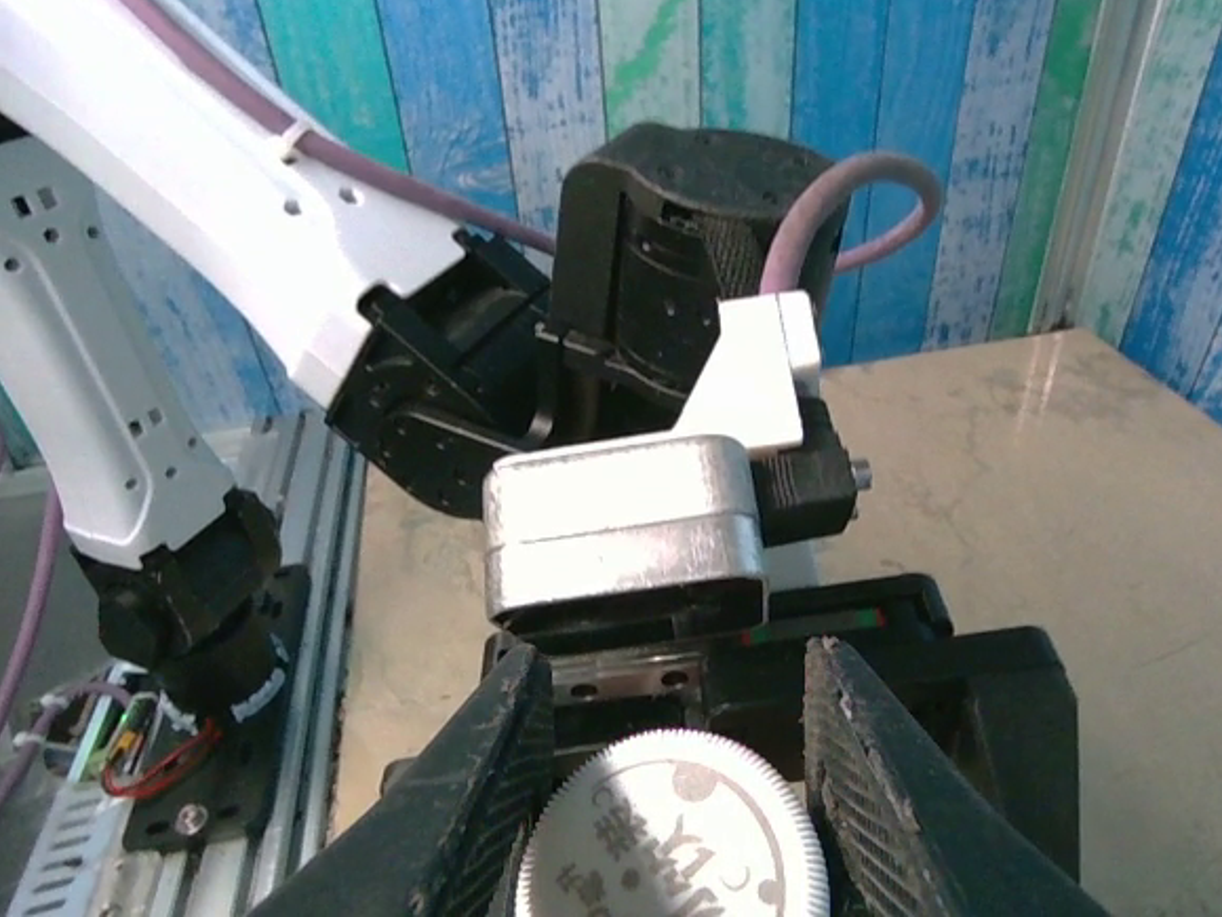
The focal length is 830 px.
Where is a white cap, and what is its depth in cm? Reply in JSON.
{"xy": [677, 823], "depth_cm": 7.7}
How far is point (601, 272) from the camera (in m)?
0.21
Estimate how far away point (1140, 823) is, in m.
0.42
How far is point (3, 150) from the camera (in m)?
0.30
